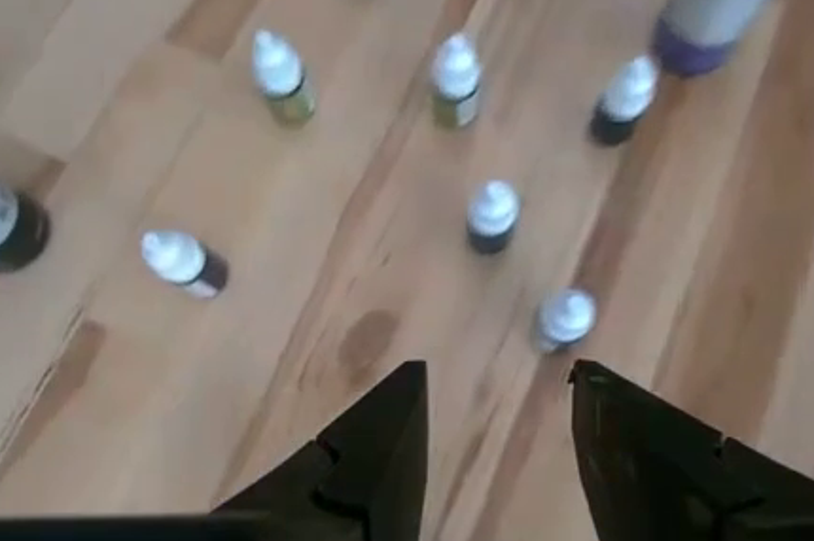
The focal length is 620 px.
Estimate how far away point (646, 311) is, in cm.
24.7
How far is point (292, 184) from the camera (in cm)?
26.1
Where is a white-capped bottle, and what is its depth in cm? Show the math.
Location: (279, 70)
Opposite edges: (259, 87), (302, 66)
Span in pixels = √((302 − 259)² + (87 − 66)²) = 48 px
Actual span ≈ 1.9 cm
Depth = focal length × actual span / span in pixels = 620 × 1.9 / 48 = 24.5 cm
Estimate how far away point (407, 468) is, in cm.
8.2
